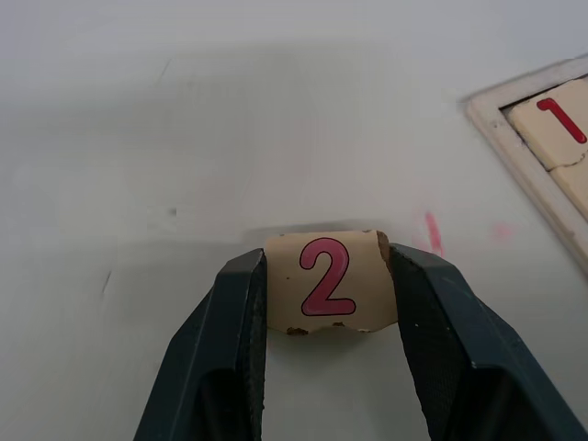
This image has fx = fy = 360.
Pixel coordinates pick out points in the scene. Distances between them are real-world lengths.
The Euclidean distance from the point at (x=559, y=100) to the point at (x=518, y=75) measures 0.018m.
The camera sees the point at (x=559, y=100) at a depth of 0.135m.
From the point at (x=158, y=202) to the point at (x=93, y=272) it is 0.027m.
From where the picture was taken, the point at (x=93, y=272) is about 0.103m away.
How much farther the point at (x=518, y=75) is than the point at (x=344, y=388) from the camera: 0.047m.
